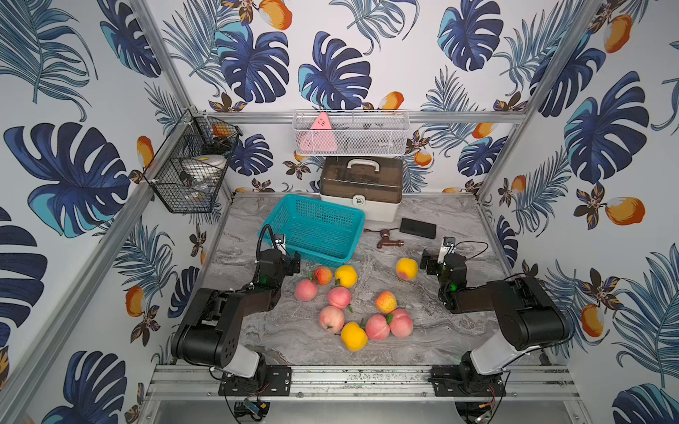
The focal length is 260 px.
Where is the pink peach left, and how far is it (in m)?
(331, 318), 0.806 m
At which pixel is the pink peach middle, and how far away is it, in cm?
(339, 297), 85.4 cm
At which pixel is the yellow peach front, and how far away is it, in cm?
(353, 336), 78.8 cm
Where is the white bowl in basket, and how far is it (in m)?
(207, 168), 0.815 m
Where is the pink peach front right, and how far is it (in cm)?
(401, 325), 79.8 cm
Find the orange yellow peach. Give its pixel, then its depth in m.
(386, 301), 0.857 m
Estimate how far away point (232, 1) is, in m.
0.709
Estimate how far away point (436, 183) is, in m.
1.246
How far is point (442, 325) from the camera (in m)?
0.866
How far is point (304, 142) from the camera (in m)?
0.919
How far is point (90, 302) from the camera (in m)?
0.536
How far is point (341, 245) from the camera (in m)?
1.047
